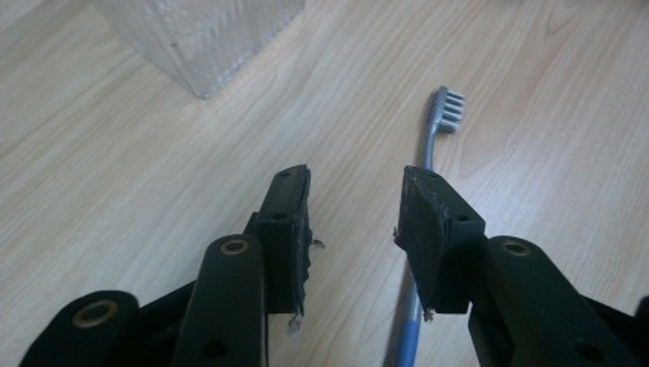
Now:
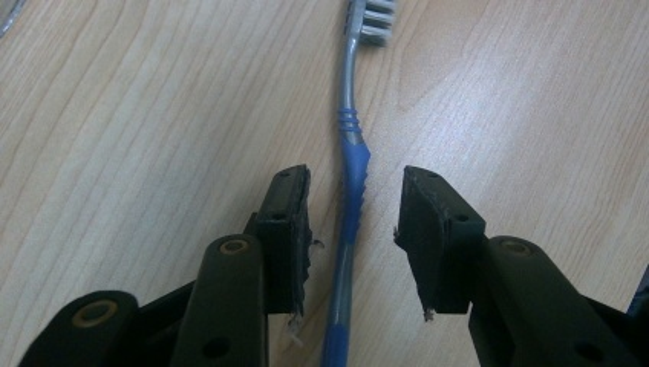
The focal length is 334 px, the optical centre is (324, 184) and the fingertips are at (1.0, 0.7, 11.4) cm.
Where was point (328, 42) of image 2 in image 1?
[415, 126]
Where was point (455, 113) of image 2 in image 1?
[500, 184]
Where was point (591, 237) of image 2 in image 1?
[608, 290]
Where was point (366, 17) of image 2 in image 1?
[444, 114]
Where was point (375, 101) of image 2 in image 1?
[445, 168]
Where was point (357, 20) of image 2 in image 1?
[438, 115]
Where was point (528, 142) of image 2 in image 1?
[554, 211]
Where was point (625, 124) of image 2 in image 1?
[626, 208]
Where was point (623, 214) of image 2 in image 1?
[633, 276]
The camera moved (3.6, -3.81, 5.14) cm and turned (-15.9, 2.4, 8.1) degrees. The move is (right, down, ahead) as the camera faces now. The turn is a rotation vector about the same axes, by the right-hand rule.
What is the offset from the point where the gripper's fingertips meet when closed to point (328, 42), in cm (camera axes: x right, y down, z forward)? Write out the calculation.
In image 1: (415, 126)
Lens distortion: small
With the camera's turn undone = (415, 126) rotated by (15.9, -2.4, -8.1) degrees = (391, 11)
Disparity in x = 391 - 328 = 63 px
Pixels from centre = 391 - 324 = 67 px
Depth = (focal length * move right - pixels from centre * move ahead) / disparity = (334 * 3.6 - 67 * 5.14) / 63 = (1202.4 - 344.38) / 63 = 858.02 / 63 = 13.6 cm
Right of the camera = (x - centre x) * depth / focal length = (328 - 324) * 13.6 / 334 = 0.2 cm
Down from the camera = (y - centre y) * depth / focal length = (42 - 184) * 13.6 / 334 = -5.8 cm
Offset = (right, down, depth) - fingertips = (0.2, -5.8, 13.6) - (1.0, 0.7, 11.4) = (-0.8, -6.5, 2.2) cm
Is that point where the fingertips would close? no
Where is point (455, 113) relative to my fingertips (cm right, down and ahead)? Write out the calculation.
In image 1: (500, 184)
Lens distortion: small
With the camera's turn undone = (500, 184) rotated by (15.9, -2.4, -8.1) degrees = (482, 65)
Disparity in y = 65 - 113 = -48 px
Pixels from centre = 65 - 184 = -119 px
Depth = (focal length * move down - pixels from centre * move ahead) / disparity = (334 * (-3.81) - (-119) * 5.14) / (-48) = (-1272.54 - (-611.66)) / (-48) = -660.88 / (-48) = 13.8 cm
Right of the camera = (x - centre x) * depth / focal length = (455 - 324) * 13.8 / 334 = 5.4 cm
Down from the camera = (y - centre y) * depth / focal length = (113 - 184) * 13.8 / 334 = -2.9 cm
Offset = (right, down, depth) - fingertips = (5.4, -2.9, 13.8) - (1.0, 0.7, 11.4) = (4.4, -3.6, 2.4) cm
Is that point where the fingertips would close? no
